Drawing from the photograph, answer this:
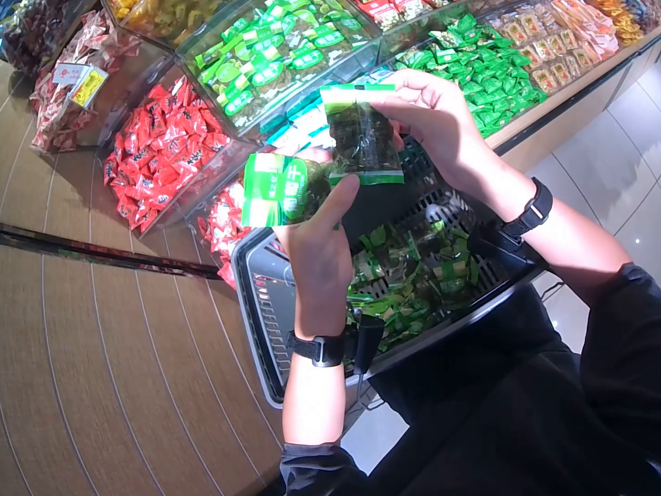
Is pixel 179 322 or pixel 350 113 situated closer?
pixel 350 113

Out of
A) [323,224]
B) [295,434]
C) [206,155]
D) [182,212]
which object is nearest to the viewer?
[323,224]

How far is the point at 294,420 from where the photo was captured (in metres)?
0.30

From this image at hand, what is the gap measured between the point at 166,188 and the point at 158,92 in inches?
7.47

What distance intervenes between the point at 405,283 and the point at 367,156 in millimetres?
391

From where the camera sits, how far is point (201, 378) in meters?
0.44

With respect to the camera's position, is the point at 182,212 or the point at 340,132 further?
the point at 182,212

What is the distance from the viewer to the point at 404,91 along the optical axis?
243 mm

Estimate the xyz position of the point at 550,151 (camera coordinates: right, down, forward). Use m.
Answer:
(0.971, -0.429, 0.908)

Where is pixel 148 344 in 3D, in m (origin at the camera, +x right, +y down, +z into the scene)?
(-0.309, 0.163, 0.387)

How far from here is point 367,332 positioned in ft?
1.00

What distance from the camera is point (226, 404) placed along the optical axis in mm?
452

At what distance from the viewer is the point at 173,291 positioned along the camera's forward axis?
20.10 inches

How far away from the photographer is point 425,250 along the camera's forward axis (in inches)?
23.03

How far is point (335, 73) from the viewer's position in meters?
0.47

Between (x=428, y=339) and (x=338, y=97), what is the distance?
282 millimetres

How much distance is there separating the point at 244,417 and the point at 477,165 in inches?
21.98

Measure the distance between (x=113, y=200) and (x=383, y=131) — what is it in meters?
0.56

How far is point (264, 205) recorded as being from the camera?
0.25 m

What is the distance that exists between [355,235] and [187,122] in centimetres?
42.2

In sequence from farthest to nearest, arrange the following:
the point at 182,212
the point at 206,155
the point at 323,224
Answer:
1. the point at 182,212
2. the point at 206,155
3. the point at 323,224

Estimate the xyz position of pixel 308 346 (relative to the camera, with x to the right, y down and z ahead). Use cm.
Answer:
(-2.3, 10.4, 28.6)

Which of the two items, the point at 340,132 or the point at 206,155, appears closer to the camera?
the point at 340,132
